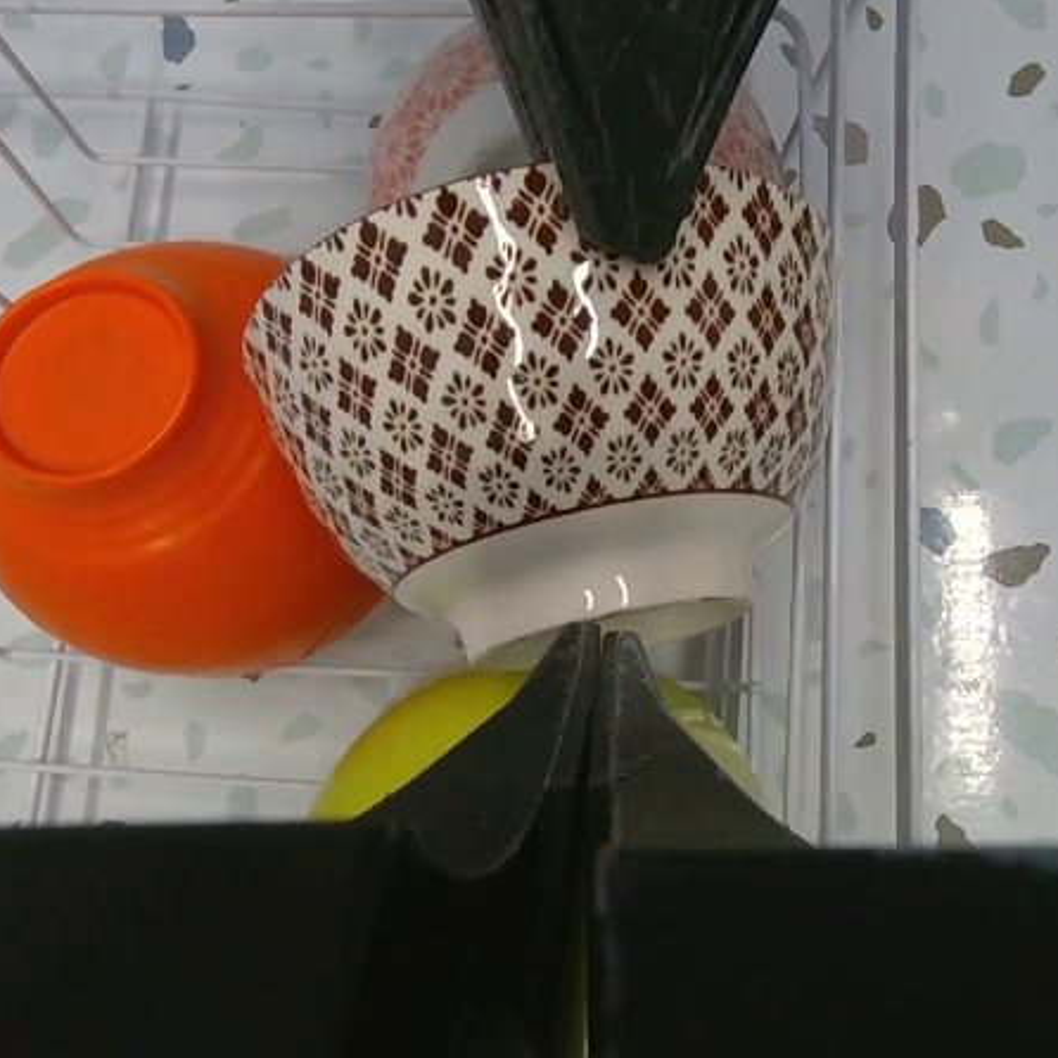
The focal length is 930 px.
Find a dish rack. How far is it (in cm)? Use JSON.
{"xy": [198, 119], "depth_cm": 29.9}
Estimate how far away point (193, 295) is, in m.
0.21
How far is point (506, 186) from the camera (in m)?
0.13
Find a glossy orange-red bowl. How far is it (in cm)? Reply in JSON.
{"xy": [134, 511], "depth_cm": 19.1}
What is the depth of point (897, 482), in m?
0.27
